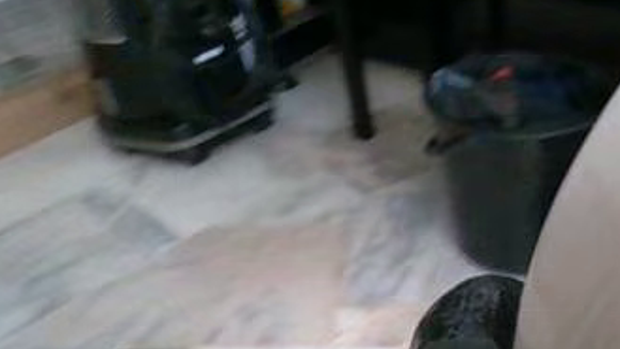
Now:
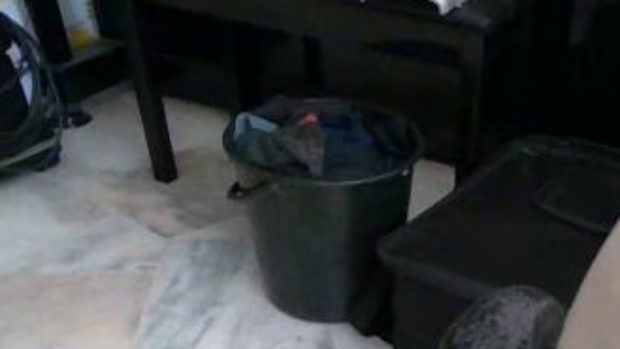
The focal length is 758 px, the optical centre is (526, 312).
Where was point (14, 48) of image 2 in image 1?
[239, 19]
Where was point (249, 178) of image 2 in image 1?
[445, 133]
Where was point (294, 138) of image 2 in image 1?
[489, 93]
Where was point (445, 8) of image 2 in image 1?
out of view
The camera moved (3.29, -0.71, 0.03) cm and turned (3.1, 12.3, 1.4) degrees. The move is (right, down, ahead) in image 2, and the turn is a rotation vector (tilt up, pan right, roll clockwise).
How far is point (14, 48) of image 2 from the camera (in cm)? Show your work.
In image 1: (239, 19)
Lens distortion: small
With the camera's turn undone = (239, 19) rotated by (-3.1, -12.3, -1.4) degrees = (34, 45)
Shift in x = 34 - 14 = 20 px
Pixels from centre = 34 - 526 = -492 px
Depth = (focal length * move right - pixels from centre * move ahead) / shift = (758 * 3.29 - (-492) * 0.03) / 20 = (2493.82 - (-14.76)) / 20 = 2508.58 / 20 = 125.4 cm
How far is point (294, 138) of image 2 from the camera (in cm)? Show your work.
In image 1: (489, 93)
Lens distortion: small
With the camera's turn undone = (489, 93) rotated by (-3.1, -12.3, -1.4) degrees = (318, 133)
Shift in x = 318 - 294 = 24 px
Pixels from centre = 318 - 526 = -208 px
Depth = (focal length * move right - pixels from centre * move ahead) / shift = (758 * 3.29 - (-208) * 0.03) / 24 = (2493.82 - (-6.24)) / 24 = 2500.06 / 24 = 104.2 cm
